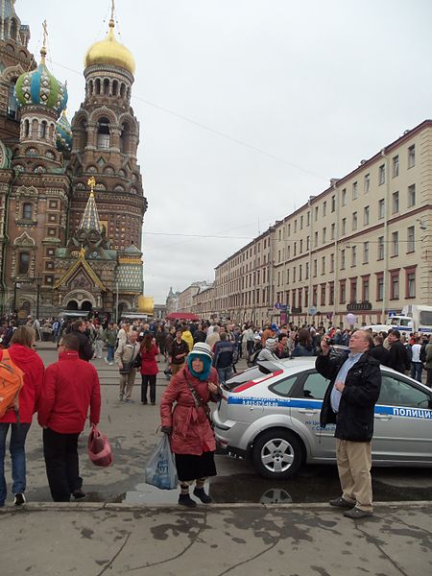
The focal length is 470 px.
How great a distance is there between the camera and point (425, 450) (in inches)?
244

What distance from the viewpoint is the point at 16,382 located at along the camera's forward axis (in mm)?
4688

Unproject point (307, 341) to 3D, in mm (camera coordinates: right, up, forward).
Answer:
(2213, -1286, 11391)

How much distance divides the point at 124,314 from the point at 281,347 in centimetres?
3992

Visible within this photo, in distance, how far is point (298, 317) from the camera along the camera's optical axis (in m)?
51.1

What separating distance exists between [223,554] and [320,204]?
4510 centimetres

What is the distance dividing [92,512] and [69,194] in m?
56.6

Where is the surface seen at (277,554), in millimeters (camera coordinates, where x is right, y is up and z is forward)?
(514, -2213, 3920)

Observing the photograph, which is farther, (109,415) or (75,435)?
(109,415)

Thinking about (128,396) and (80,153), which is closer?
(128,396)

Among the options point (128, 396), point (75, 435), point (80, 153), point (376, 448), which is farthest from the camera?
point (80, 153)

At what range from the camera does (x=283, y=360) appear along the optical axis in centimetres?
740

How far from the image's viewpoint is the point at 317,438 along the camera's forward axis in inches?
245

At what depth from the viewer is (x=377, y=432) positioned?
6160mm

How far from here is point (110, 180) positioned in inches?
2346

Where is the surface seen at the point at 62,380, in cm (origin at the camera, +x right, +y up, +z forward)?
(-160, -97, 493)

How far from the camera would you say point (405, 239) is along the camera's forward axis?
3125 centimetres

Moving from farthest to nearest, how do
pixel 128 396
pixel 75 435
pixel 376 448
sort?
pixel 128 396 > pixel 376 448 > pixel 75 435

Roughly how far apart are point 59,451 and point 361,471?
10.3ft

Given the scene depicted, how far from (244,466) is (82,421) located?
2.83 meters

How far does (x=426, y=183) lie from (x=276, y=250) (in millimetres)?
32811

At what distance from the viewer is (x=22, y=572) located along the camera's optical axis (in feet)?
11.6

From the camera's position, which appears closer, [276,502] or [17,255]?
[276,502]
